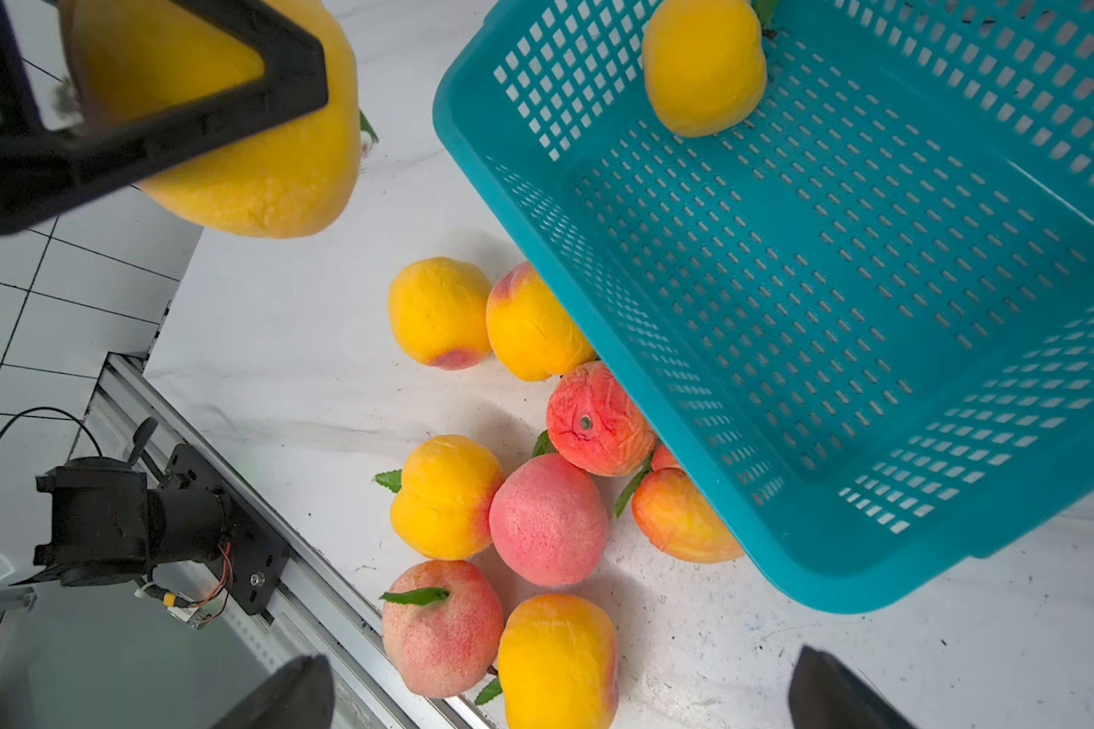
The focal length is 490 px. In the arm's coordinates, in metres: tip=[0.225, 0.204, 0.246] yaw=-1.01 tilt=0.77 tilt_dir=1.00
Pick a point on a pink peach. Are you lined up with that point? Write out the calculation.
Pink peach: at (548, 520)
Spot straight below the gripper: (700, 574)
Offset right in the image: about -0.076 m
Offset up in the image: about 0.030 m
Image right, in the arm's axes = (cos(yaw), sin(yaw)) = (cos(-1.01), sin(-1.01)) = (0.532, -0.847)
Image up, in the arm's axes = (-sin(yaw), cos(yaw)) = (0.847, 0.532)
Move = offset right * image right + offset up * image up = -0.076 * (0.532, -0.847) + 0.030 * (0.847, 0.532) = (-0.015, 0.080) m
Goal = tip + move = (0.225, 0.204) + (-0.015, 0.080) = (0.210, 0.284) m
Length of the move = sqrt((-0.015)^2 + 0.080^2) = 0.081 m
Lined up (within 0.02 m)? 0.081 >= 0.02, so no
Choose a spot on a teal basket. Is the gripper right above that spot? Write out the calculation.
Teal basket: at (915, 297)
Spot straight below the gripper: (700, 574)
Offset right in the image: about 0.129 m
Offset up in the image: about 0.149 m
Image right, in the arm's axes = (cos(yaw), sin(yaw)) = (cos(-1.01), sin(-1.01)) = (0.532, -0.847)
Image up, in the arm's axes = (-sin(yaw), cos(yaw)) = (0.847, 0.532)
Move = offset right * image right + offset up * image up = 0.129 * (0.532, -0.847) + 0.149 * (0.847, 0.532) = (0.195, -0.030) m
Goal = tip + move = (0.225, 0.204) + (0.195, -0.030) = (0.420, 0.174) m
Length of the move = sqrt(0.195^2 + (-0.030)^2) = 0.197 m
Lined up (within 0.02 m)? 0.197 >= 0.02, so no
